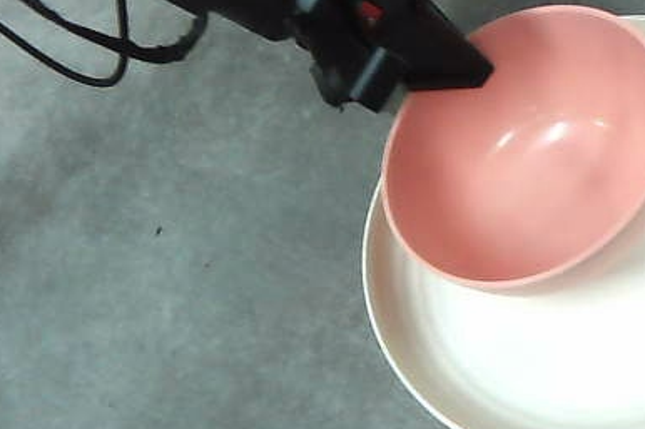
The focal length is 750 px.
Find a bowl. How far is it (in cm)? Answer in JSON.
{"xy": [513, 176], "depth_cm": 33.8}
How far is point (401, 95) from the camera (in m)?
0.322
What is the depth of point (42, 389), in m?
0.409
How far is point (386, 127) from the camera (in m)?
0.392
